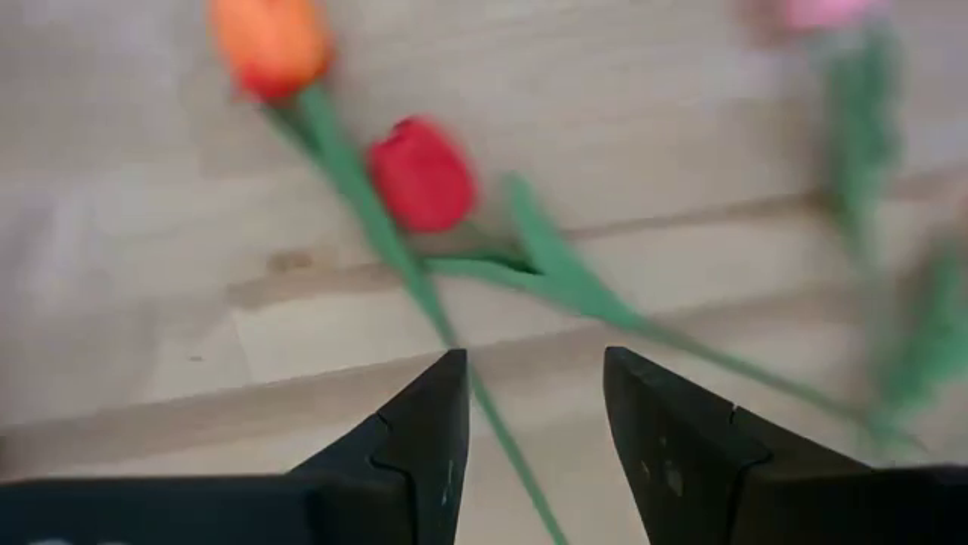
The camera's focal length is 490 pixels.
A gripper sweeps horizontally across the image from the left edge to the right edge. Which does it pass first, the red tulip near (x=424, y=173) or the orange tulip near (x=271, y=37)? the orange tulip
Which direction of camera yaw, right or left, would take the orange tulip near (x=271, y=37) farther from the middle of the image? right
